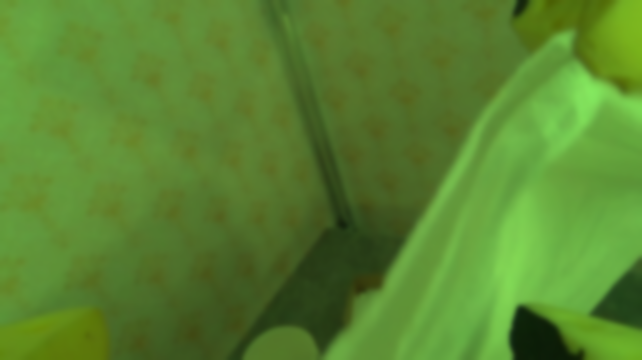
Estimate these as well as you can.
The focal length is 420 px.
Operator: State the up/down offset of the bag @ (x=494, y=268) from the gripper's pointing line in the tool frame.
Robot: Up by 0.012 metres
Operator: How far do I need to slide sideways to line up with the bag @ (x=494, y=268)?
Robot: Right by 0.043 metres
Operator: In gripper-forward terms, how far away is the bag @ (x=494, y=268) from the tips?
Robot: 0.007 metres
